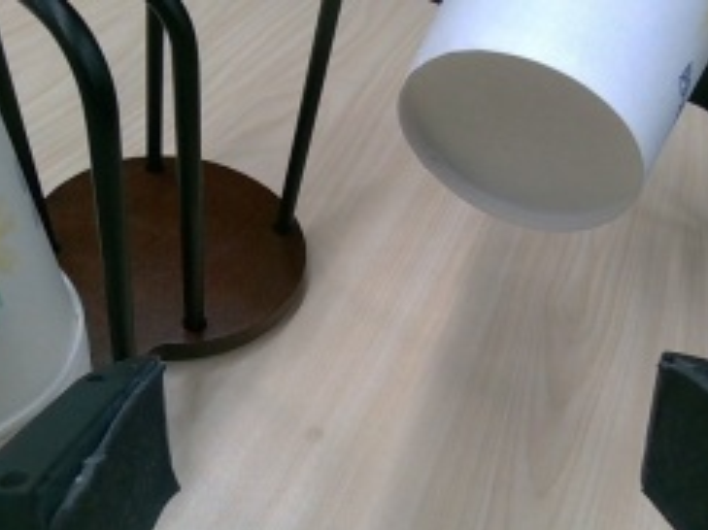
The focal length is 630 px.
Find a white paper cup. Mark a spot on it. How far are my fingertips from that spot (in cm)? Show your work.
Where the fingertips would meet: pixel (401, 391), depth ≈ 11.4 cm
White paper cup: pixel (549, 80), depth ≈ 11.1 cm
Ahead = object depth - fingertip depth = 11.1 - 11.4 = -0.3 cm
Right of the fingertips ≈ 2.6 cm
Down from the fingertips ≈ -5.5 cm
Total distance = √(ahead² + right² + down²) = √((-0.3)² + 2.6² + (-5.5)²) = 6.1 cm
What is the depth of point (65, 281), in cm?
16.1
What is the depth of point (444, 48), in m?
0.119
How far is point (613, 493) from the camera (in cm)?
22.9
